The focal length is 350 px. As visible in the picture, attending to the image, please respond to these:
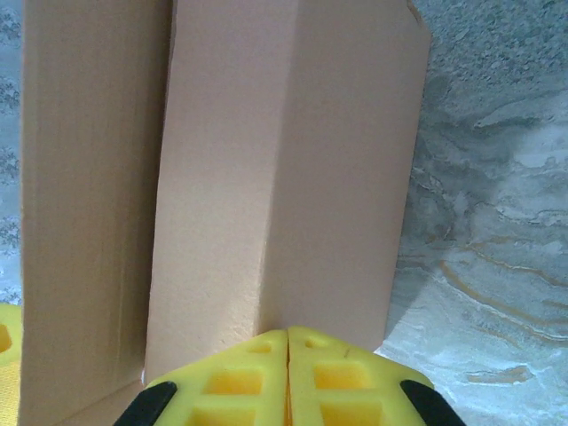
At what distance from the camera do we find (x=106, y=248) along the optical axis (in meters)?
0.10

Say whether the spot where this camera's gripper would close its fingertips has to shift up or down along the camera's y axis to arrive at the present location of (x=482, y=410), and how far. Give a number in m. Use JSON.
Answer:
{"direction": "down", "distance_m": 0.047}

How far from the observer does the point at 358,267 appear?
13.2cm

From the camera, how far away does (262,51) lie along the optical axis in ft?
0.27

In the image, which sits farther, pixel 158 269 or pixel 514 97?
pixel 514 97

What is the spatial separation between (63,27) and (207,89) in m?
0.04

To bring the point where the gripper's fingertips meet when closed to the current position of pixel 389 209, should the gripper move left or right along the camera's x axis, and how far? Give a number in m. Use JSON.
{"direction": "right", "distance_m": 0.044}

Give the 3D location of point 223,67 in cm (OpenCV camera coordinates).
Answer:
(-1.6, -3.7, 8.7)

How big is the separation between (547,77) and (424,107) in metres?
0.04

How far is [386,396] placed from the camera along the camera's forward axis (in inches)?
2.32

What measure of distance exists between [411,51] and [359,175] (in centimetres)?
5.9

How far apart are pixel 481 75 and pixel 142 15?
12.9 cm

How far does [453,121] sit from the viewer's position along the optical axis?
5.85 inches

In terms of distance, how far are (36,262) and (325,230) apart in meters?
0.08

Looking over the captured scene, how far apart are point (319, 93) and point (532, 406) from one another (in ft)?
0.47

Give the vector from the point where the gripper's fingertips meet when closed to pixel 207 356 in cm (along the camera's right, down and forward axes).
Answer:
(-2.3, 0.5, 0.4)

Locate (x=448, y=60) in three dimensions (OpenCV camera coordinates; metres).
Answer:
(0.071, -0.066, 0.150)

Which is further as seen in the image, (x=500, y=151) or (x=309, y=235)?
(x=500, y=151)

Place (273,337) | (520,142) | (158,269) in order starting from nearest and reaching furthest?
(273,337)
(158,269)
(520,142)

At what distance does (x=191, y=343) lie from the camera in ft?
0.33

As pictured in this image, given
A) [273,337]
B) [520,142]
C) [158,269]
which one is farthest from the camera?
[520,142]

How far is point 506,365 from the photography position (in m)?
0.14

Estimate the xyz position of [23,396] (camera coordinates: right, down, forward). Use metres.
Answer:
(-0.065, 0.045, 0.085)

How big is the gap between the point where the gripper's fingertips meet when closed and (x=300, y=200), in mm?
39

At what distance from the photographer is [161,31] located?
0.10 meters

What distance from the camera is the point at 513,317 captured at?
135 millimetres

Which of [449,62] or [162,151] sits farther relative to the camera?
[449,62]
